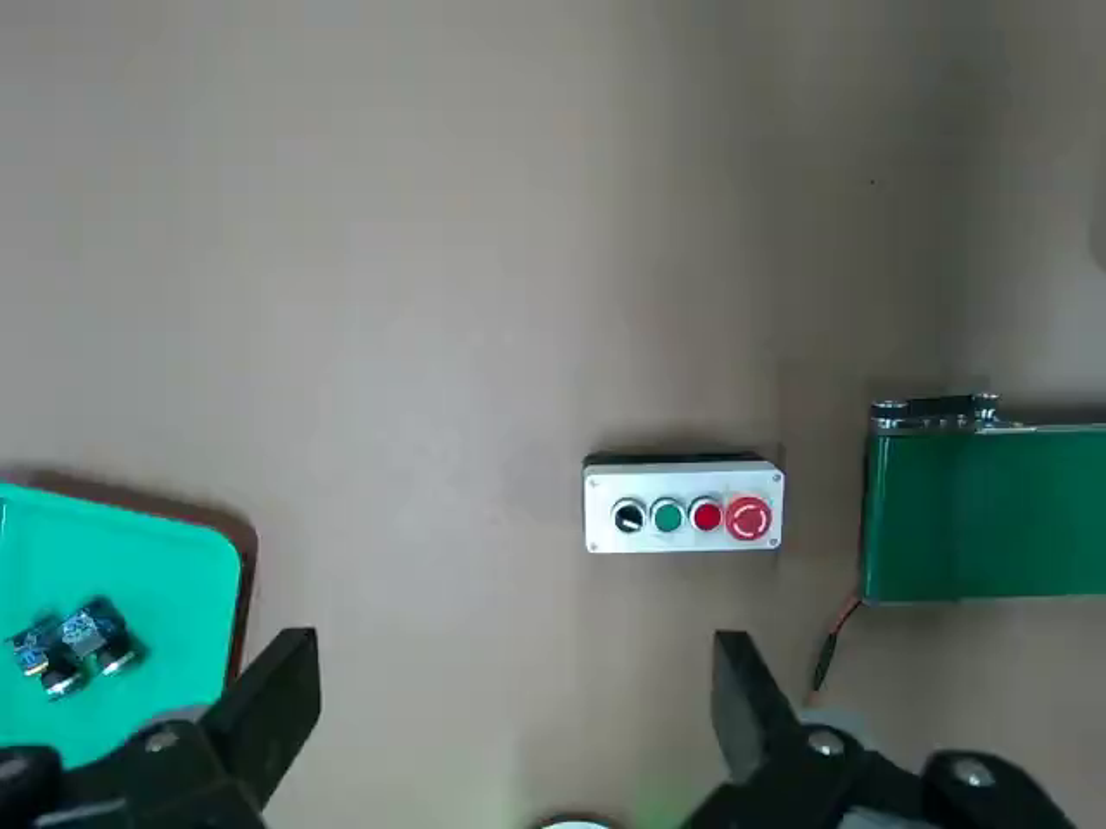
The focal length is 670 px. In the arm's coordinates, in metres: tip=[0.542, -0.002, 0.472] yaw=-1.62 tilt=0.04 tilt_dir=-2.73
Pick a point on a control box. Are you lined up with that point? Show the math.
Control box: pixel (719, 505)
Where the gripper would land: (545, 393)
Offset right in the picture ≈ 0.147 m
Offset up in the picture ≈ -0.087 m
Picture right, in the arm's axes = (cos(yaw), sin(yaw)) = (cos(-1.62), sin(-1.62)) = (-0.049, -0.999)
Picture up, in the arm's axes = (-sin(yaw), cos(yaw)) = (0.999, -0.049)
Move = offset right × picture right + offset up × picture up = 0.147 × (-0.049, -0.999) + (-0.087) × (0.999, -0.049) = (-0.094, -0.143) m
Target = tip + move = (0.542, -0.002) + (-0.094, -0.143) = (0.448, -0.145) m
Distance to move = √((-0.094)² + (-0.143)²) = 0.171 m
Lined up (within 0.02 m)? 0.171 ≥ 0.02, so no
